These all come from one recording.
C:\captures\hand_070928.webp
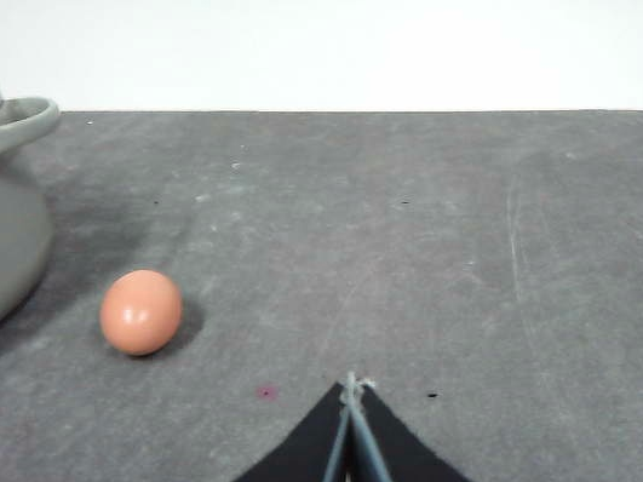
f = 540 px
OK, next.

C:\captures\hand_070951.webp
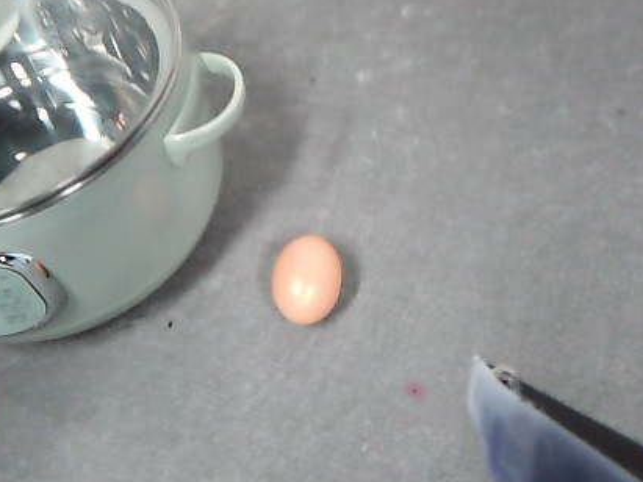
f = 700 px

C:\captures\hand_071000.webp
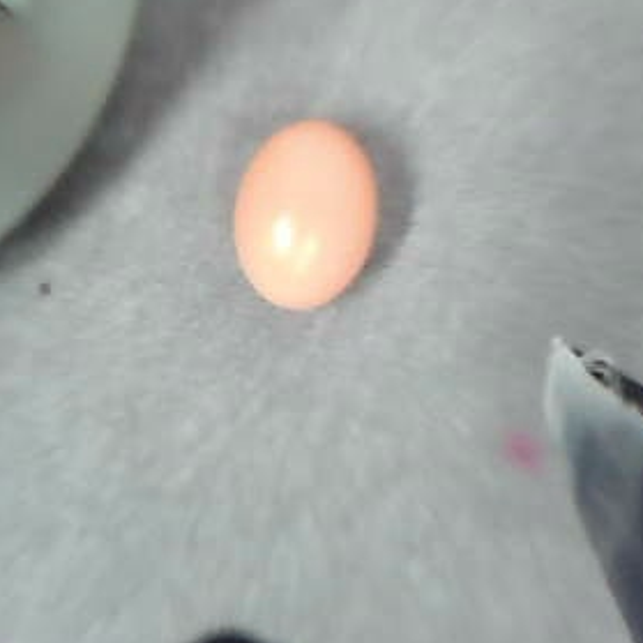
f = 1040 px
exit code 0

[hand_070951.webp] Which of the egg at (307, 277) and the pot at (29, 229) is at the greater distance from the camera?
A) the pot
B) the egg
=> B
